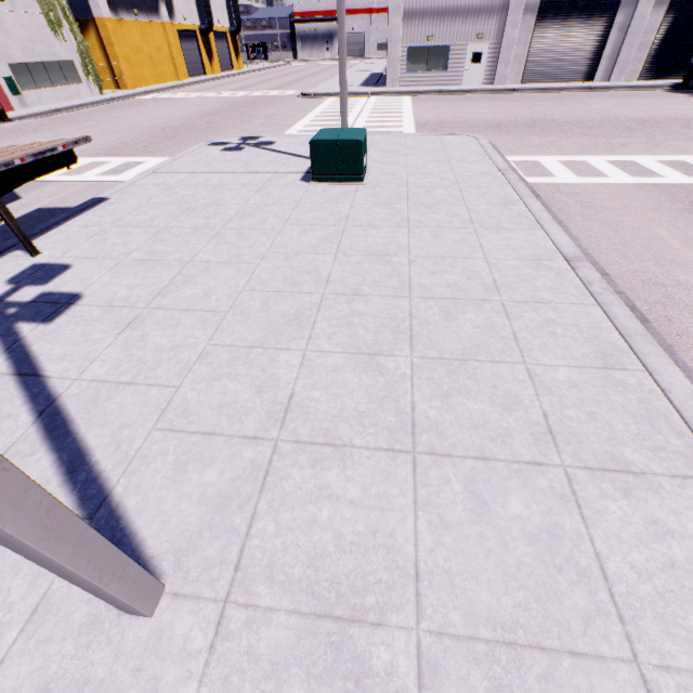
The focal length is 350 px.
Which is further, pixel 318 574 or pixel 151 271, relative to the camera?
pixel 151 271

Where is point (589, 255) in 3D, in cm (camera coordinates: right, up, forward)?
(429, 161, 611)

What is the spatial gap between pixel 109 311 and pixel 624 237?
29.9 ft

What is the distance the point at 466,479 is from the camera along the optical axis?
113 inches

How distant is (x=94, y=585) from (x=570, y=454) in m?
3.48

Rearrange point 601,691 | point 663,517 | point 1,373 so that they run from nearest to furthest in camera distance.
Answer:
1. point 601,691
2. point 663,517
3. point 1,373

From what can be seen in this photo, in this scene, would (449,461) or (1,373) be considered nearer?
(449,461)

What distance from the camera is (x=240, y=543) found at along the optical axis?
2559mm

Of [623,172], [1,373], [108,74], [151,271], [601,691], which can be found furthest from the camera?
[108,74]

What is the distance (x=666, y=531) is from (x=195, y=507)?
11.7 ft

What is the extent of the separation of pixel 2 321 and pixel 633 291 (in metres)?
9.24

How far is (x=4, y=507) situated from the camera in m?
1.31

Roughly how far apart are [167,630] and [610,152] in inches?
629

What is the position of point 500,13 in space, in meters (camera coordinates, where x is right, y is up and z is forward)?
(10.49, 22.64, 23.56)

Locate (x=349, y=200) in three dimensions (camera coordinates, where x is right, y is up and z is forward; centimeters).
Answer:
(6, 337, 801)

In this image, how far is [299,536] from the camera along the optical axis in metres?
2.58

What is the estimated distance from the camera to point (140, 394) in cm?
371

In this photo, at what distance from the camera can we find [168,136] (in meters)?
16.0

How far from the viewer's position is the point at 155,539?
8.51ft

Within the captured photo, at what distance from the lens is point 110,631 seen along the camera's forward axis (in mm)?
2189

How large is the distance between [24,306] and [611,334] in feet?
26.2

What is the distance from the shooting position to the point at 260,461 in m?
3.05

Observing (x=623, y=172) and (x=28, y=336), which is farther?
(x=623, y=172)
